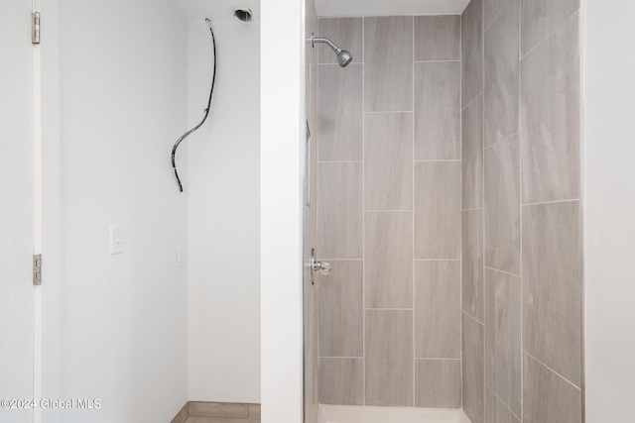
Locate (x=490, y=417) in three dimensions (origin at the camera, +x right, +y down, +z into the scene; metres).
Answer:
(0.81, 0.97, 1.65)

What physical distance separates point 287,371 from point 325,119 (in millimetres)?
1520

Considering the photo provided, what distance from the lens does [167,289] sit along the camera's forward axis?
75.8 inches

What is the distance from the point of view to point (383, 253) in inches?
81.9

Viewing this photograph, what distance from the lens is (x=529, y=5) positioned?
1301 millimetres

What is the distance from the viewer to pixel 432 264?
2062 millimetres

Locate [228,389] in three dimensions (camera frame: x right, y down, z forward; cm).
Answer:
(-54, 108, 213)

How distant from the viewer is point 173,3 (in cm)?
197

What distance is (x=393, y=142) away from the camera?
6.83 ft

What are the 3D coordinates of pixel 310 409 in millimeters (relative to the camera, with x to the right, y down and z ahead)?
(-29, 769, 1360)

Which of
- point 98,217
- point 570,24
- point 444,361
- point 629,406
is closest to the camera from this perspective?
point 629,406

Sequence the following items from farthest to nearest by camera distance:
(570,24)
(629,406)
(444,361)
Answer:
(444,361) → (570,24) → (629,406)

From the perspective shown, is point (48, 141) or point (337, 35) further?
point (337, 35)

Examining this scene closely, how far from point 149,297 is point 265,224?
109 cm

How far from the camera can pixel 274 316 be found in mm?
986

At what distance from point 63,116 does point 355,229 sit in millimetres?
1482

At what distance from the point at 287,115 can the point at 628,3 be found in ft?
2.99

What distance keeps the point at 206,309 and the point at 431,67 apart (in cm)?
197

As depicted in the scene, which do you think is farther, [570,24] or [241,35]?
[241,35]

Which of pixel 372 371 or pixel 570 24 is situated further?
pixel 372 371

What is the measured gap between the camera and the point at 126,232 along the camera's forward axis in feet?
5.20

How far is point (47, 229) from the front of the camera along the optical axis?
113cm

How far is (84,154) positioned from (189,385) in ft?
4.98
